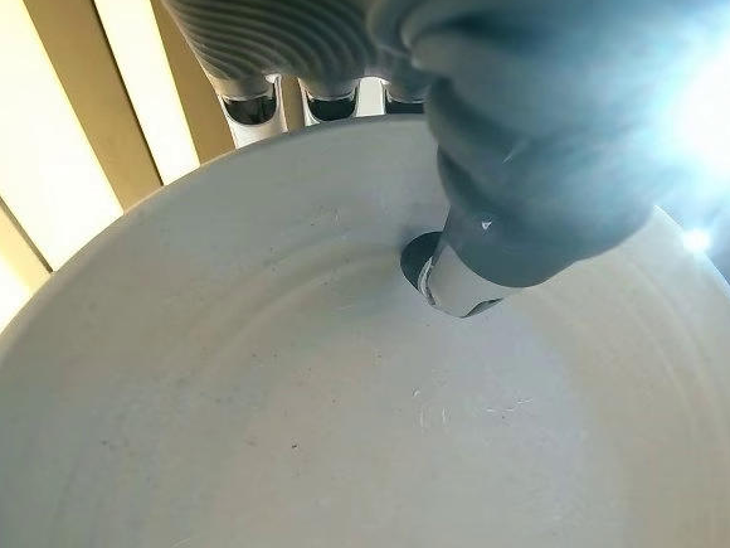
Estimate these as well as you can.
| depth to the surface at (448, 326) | 0.119 metres. |
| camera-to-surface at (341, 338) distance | 0.111 metres. |
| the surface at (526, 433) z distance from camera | 0.119 metres. |
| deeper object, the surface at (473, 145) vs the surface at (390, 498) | The surface at (390, 498). |
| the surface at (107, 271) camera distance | 0.084 metres. |
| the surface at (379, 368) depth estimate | 0.112 metres. |
